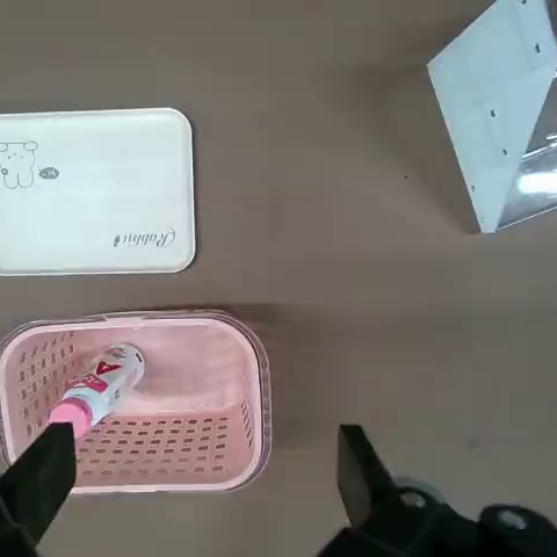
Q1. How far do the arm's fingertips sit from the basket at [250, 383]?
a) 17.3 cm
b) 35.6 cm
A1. b

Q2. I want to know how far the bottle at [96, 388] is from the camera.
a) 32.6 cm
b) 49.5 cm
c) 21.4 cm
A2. b

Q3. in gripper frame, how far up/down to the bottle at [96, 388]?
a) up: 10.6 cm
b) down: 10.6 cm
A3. b

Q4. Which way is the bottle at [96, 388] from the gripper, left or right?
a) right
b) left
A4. b

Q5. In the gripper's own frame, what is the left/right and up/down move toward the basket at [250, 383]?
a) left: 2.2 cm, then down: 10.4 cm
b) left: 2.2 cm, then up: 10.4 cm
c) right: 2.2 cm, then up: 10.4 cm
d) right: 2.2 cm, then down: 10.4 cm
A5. d

